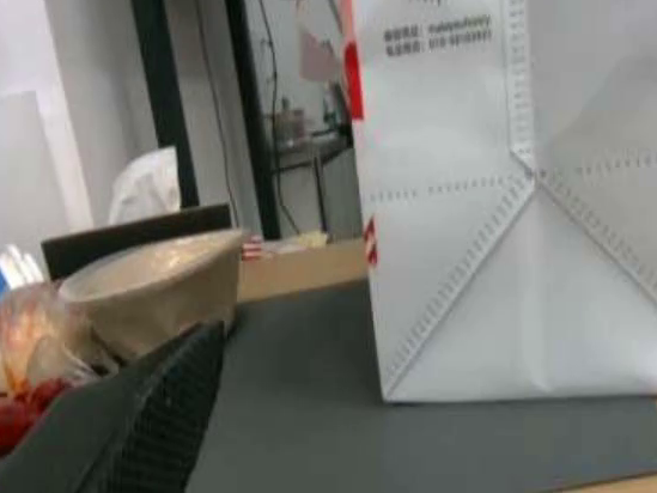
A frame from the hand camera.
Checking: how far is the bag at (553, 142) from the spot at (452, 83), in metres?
0.056 m.
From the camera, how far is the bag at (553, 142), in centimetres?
28.2 cm.
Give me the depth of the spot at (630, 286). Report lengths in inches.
10.7 in.
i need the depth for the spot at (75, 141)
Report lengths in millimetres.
902 mm.
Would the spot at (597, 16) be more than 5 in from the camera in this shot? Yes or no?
Yes.
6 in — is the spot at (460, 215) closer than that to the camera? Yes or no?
No.
